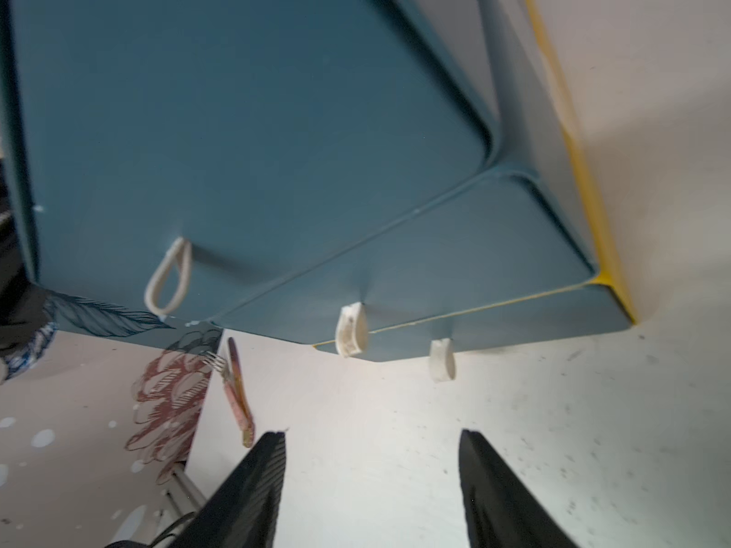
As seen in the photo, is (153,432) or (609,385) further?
(153,432)

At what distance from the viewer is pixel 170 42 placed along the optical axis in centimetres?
4.9

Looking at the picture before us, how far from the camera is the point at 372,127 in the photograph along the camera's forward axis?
56mm

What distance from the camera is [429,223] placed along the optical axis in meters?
0.078

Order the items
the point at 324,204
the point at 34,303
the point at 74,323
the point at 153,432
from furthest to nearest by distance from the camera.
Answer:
the point at 153,432 > the point at 74,323 > the point at 34,303 > the point at 324,204

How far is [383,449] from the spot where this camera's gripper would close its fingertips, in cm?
17.0

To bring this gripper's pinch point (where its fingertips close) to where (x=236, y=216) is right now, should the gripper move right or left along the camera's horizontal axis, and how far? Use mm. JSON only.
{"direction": "left", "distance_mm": 36}

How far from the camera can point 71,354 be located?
516 mm

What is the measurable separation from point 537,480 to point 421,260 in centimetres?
15.2

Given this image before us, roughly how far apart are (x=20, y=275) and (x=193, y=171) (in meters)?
0.122

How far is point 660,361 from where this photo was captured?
0.486 ft

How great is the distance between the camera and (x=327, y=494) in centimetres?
27.4

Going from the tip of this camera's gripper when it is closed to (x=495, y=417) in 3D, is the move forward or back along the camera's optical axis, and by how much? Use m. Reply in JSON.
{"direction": "forward", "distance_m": 0.097}

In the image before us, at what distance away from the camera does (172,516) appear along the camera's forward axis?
521 mm

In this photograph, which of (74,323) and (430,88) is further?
(74,323)

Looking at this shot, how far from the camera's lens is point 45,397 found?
19.42 inches

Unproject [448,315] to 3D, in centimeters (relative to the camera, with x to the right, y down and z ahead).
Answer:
(4.1, 1.9, 15.3)

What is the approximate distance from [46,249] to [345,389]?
0.780ft

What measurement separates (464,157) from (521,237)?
0.106 ft

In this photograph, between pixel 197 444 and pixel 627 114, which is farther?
pixel 197 444

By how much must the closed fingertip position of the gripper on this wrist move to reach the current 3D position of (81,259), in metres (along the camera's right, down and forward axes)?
(-0.108, -0.055, 0.021)

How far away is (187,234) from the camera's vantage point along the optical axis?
0.092 metres

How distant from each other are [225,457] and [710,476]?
0.487 m

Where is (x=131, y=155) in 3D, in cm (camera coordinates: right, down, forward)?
(-5.3, -2.5, 7.0)

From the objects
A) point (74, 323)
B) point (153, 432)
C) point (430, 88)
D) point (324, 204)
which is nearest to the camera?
point (430, 88)

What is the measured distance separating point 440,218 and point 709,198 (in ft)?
0.571

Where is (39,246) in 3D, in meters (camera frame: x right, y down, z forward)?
(-0.113, -0.009, 0.108)
